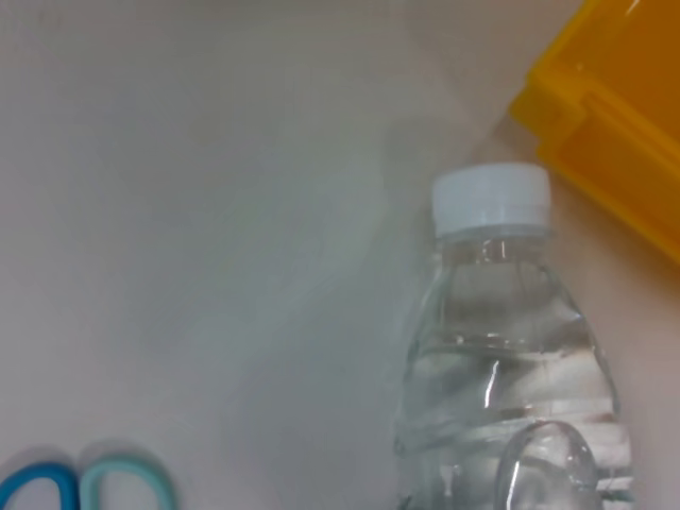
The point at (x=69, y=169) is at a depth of 20 centimeters.
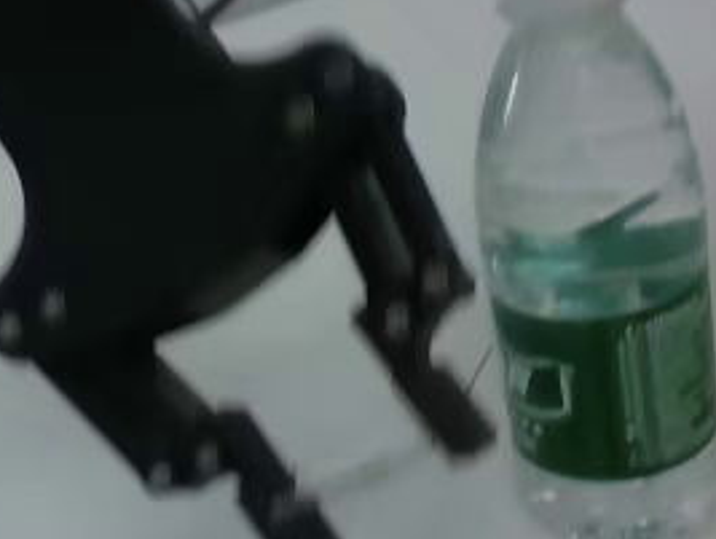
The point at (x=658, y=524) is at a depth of 46 centimeters.
